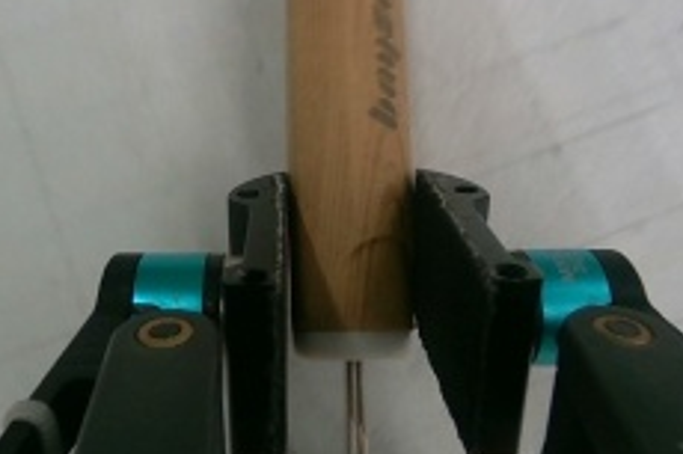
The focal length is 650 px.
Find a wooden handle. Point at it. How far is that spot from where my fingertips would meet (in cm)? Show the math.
Where the fingertips would meet: pixel (335, 241), depth ~ 11.2 cm
Wooden handle: pixel (348, 54), depth ~ 9.2 cm
Ahead = object depth - fingertip depth = 9.2 - 11.2 = -2.0 cm
Right of the fingertips ~ 0.0 cm
Down from the fingertips ~ -2.8 cm
Straight-line distance = sqrt(ahead**2 + right**2 + down**2) = sqrt((-2.0)**2 + 0.0**2 + (-2.8)**2) = 3.4 cm
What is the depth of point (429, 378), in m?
0.121
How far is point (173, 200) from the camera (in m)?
0.127
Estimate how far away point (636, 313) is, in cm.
6.9
